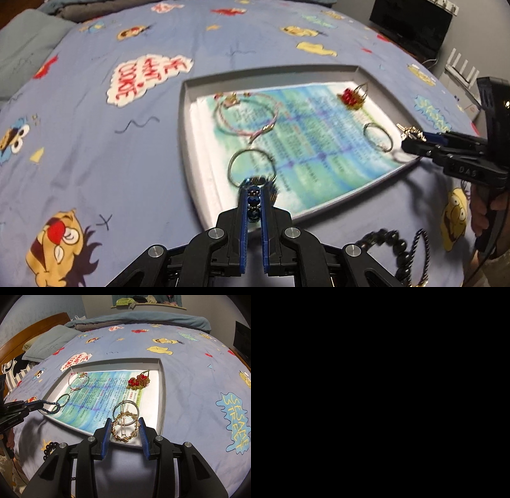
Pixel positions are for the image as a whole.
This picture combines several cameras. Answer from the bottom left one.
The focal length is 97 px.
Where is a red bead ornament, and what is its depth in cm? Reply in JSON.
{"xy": [138, 381], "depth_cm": 20.5}
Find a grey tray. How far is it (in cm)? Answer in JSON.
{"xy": [163, 389], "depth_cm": 15.1}
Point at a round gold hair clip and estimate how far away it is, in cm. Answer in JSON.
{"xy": [125, 427], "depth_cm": 14.1}
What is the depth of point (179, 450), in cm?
6.5
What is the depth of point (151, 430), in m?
0.093
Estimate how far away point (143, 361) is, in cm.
22.0
